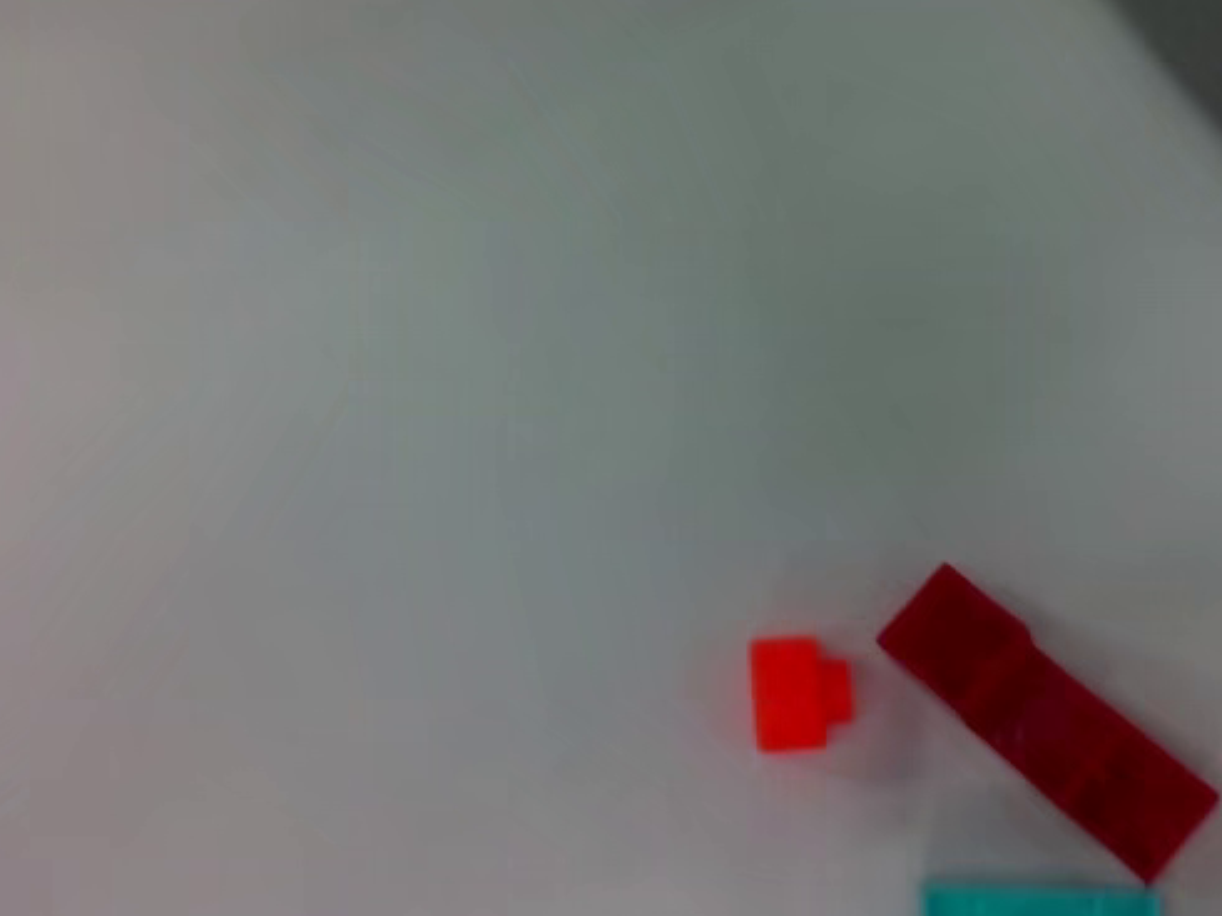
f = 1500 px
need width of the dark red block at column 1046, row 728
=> Roughly 0.016 m.
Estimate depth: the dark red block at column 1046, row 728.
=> Roughly 0.222 m.
